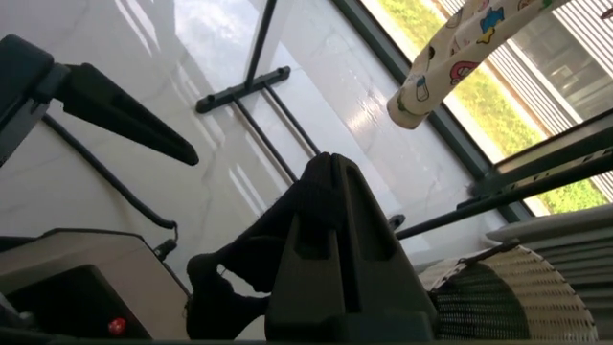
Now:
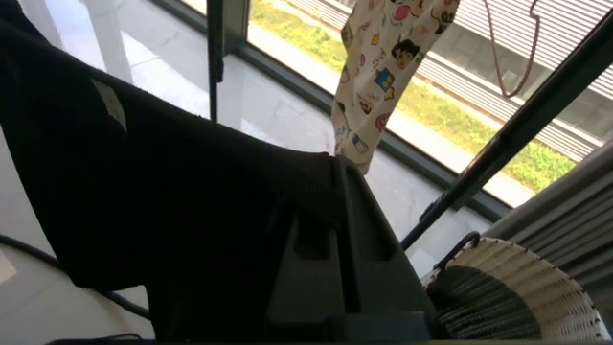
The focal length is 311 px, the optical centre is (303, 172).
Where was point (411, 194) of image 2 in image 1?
[438, 169]
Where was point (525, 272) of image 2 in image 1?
[536, 285]
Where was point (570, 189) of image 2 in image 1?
out of view
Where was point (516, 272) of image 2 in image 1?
[530, 284]
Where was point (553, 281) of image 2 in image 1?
[565, 304]
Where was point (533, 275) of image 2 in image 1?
[543, 290]
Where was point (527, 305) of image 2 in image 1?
[525, 315]
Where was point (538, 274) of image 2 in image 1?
[552, 293]
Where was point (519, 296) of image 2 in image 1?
[521, 305]
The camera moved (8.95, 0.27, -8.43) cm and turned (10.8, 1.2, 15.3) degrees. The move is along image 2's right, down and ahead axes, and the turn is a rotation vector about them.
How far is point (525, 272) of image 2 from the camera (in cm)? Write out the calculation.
Match in image 1: (536, 285)
Lens distortion: small
With the camera's turn undone = (536, 285) rotated by (-10.8, -1.2, -15.3) degrees = (572, 282)
Parallax in x = 572 − 525 = 47 px
Pixels from centre = 572 − 303 = 269 px
Depth = (focal length × move right − pixels from centre × move ahead) ÷ parallax = (311 × 8.95 − 269 × (-8.43)) ÷ 47 = (2783.45 − (-2267.67)) ÷ 47 = 5051.12 ÷ 47 = 107.5 cm
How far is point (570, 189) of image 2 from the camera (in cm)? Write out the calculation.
Match in image 1: out of view, so can't triangulate
Estimated depth ≈ 119.1 cm
